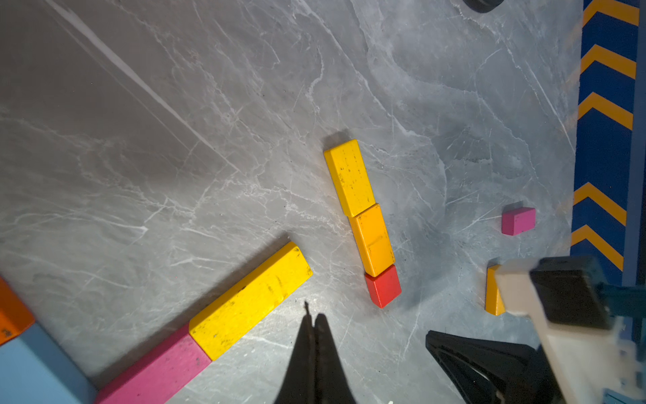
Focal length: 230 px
sideways offset the yellow brick seen at (220, 324) vs gripper
Tell me briefly. Roughly 0.068 m left for the yellow brick seen at (220, 324).
How far should the end effector advance along its axis to be level with the yellow brick seen at (220, 324)? Tell me briefly. About 0.044 m.
What's the remaining forward stroke to the red block seen at (384, 288)? Tell me briefly. Roughly 0.102 m ahead of the tips.
quick check: the red block seen at (384, 288) left or right of the tool tip
Tell me briefly. Right, that's it.
